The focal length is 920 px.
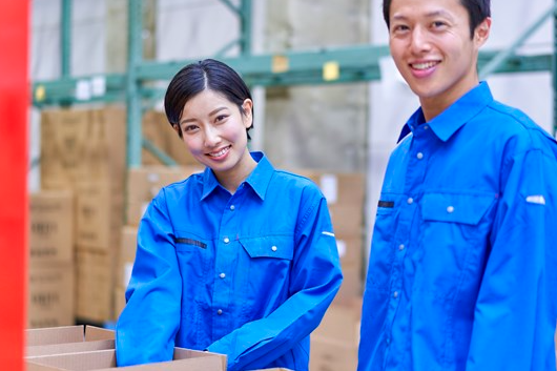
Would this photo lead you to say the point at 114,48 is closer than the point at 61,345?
No

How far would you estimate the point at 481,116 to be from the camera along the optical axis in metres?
1.67

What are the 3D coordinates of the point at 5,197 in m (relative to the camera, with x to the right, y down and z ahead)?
(-0.33, 0.01, 1.10)

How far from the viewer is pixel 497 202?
5.18 ft

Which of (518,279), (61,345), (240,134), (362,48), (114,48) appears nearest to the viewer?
(518,279)

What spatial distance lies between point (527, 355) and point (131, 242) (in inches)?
170

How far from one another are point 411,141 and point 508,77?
3.61m

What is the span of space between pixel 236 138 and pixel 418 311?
72cm

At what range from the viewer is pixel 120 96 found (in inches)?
293

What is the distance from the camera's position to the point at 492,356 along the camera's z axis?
1.49 metres

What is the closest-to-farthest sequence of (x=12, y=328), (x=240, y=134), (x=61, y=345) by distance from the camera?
(x=12, y=328), (x=61, y=345), (x=240, y=134)

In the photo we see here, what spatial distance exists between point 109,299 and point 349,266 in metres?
2.09

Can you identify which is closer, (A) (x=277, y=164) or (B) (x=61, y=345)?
(B) (x=61, y=345)

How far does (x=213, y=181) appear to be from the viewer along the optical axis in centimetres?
220

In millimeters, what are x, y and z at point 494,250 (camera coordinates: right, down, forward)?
(362, 109, 1540)

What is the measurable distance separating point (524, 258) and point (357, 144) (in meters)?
4.56

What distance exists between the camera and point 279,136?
19.8 feet

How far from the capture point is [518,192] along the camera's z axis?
1.54m

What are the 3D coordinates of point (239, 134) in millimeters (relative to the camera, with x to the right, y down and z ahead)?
(-92, -121, 2152)

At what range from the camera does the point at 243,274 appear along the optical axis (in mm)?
2123

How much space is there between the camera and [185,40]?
7260 millimetres

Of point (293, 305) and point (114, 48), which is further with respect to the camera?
point (114, 48)

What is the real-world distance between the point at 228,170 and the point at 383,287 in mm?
594
